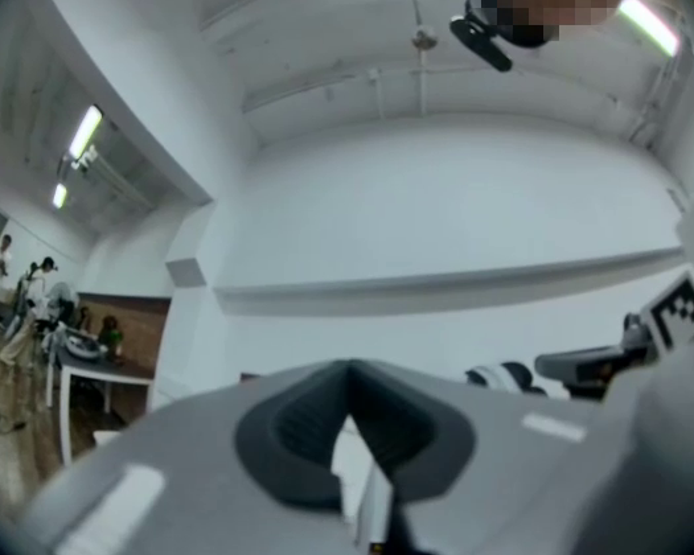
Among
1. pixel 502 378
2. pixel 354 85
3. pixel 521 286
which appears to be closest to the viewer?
pixel 502 378

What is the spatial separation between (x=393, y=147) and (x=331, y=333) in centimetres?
138.7

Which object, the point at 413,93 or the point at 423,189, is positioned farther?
the point at 413,93

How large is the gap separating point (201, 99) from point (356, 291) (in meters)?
1.877

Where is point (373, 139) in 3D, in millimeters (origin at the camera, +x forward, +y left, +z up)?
(1408, -221, 1135)

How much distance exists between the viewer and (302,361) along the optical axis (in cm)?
102.3

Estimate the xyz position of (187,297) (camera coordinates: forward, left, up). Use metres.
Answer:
(1.161, 1.103, -0.160)

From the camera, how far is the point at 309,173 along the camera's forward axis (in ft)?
4.559

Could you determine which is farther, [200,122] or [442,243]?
[200,122]

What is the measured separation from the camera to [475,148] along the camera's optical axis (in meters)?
1.135

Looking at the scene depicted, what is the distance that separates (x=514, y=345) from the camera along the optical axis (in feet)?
2.591

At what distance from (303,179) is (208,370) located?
1.491m

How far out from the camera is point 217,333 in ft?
3.884

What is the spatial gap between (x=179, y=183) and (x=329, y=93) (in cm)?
146.2

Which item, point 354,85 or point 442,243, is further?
point 354,85

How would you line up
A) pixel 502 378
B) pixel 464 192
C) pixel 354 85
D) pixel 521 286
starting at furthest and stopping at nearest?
pixel 354 85 → pixel 464 192 → pixel 521 286 → pixel 502 378

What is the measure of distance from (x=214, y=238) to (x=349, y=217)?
0.949m

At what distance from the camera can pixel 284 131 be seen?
1.680 m

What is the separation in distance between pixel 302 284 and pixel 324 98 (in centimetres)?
168.2

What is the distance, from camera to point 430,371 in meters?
0.859

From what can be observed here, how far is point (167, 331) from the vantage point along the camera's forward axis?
1.094 meters

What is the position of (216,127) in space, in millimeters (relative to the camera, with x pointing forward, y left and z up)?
(1196, 1088, 1219)

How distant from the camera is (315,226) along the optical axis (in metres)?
1.154
